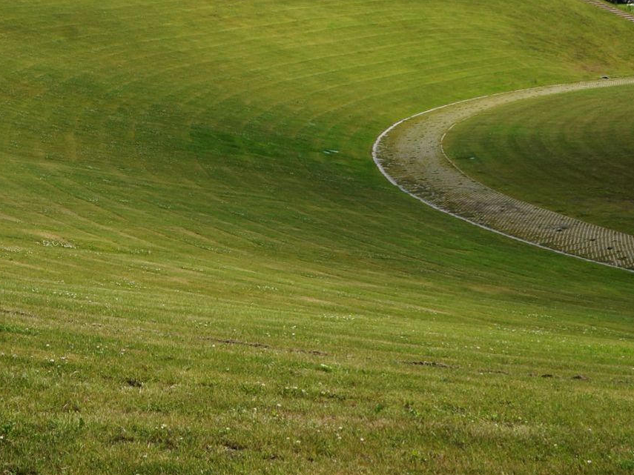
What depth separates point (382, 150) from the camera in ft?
185

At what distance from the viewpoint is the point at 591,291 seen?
106 feet

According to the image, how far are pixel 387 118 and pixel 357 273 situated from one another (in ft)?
115

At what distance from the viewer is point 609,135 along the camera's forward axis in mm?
58349

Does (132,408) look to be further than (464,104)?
No

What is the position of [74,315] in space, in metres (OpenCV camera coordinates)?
(-4.98, 1.59, 18.81)

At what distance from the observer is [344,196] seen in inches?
1741

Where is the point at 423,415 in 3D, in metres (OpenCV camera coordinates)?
(1.63, 2.73, 14.13)

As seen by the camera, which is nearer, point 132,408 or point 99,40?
point 132,408

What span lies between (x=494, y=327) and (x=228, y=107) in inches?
1490

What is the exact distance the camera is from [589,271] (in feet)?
116

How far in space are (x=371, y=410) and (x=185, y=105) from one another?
46.1 meters

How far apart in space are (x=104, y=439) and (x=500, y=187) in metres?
38.7

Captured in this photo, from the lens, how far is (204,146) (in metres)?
50.5

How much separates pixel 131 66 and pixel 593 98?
36.5 metres

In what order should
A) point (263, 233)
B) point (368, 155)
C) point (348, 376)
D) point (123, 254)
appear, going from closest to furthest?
1. point (348, 376)
2. point (123, 254)
3. point (263, 233)
4. point (368, 155)

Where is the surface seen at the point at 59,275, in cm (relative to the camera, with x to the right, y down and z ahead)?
(-709, 103, 2520)

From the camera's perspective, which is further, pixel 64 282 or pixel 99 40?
pixel 99 40

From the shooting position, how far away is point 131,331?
58.5 ft

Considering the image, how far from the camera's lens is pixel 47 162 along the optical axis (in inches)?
1679

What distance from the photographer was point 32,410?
12537mm

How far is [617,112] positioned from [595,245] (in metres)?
30.8

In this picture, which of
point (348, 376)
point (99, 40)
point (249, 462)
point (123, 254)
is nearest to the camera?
point (249, 462)
